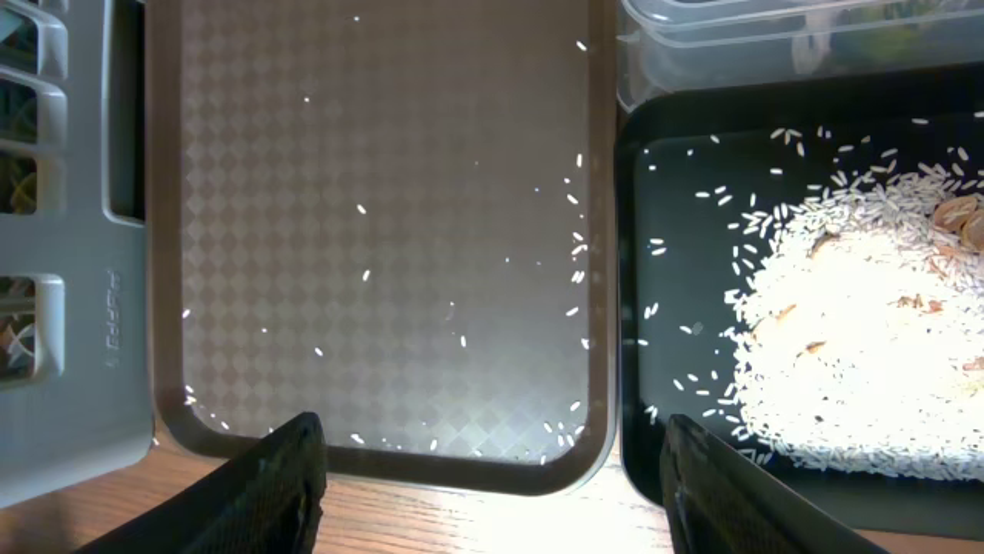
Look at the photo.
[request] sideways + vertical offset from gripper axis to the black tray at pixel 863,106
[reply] 17.2 centimetres to the right / 4.7 centimetres up
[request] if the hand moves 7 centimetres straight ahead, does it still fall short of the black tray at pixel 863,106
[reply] yes
